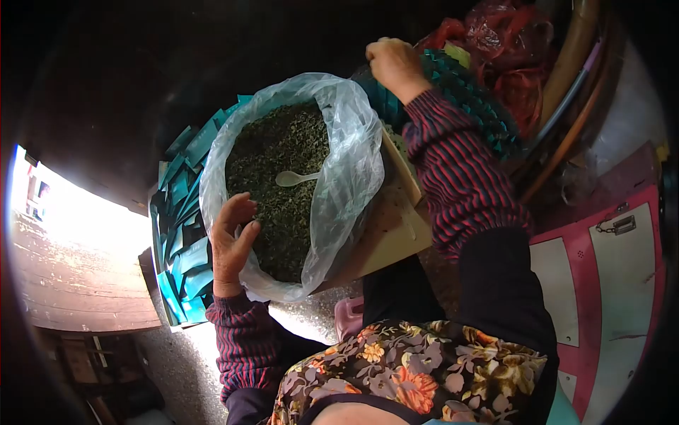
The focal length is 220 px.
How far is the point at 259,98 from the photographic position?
341mm

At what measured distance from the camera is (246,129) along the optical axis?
1.378 ft

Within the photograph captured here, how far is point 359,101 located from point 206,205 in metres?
0.33

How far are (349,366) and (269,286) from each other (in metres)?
0.19

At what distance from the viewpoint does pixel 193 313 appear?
0.37m

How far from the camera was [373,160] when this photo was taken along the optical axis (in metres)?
0.34

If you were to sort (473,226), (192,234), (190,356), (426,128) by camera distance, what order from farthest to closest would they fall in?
(190,356), (192,234), (426,128), (473,226)

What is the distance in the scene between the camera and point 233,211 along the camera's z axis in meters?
0.30

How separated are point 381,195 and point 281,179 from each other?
0.21m

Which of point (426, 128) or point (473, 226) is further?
point (426, 128)

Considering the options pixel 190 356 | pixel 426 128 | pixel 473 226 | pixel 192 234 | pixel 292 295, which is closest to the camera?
pixel 473 226

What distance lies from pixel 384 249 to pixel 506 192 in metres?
0.26

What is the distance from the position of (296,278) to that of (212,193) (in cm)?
22.2

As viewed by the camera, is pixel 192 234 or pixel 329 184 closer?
pixel 329 184

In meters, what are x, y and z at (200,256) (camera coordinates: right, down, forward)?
(-0.280, 0.090, 0.345)

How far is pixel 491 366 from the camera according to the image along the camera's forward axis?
0.10 m

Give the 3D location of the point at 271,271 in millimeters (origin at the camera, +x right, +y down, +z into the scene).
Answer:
(-130, 107, 355)

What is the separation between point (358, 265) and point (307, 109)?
314 mm

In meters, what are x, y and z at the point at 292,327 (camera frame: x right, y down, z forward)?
(-0.240, 0.534, 0.870)

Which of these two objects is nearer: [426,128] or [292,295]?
[426,128]

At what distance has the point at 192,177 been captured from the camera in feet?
1.53

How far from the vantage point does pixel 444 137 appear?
9.14 inches

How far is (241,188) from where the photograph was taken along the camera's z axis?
0.41 meters
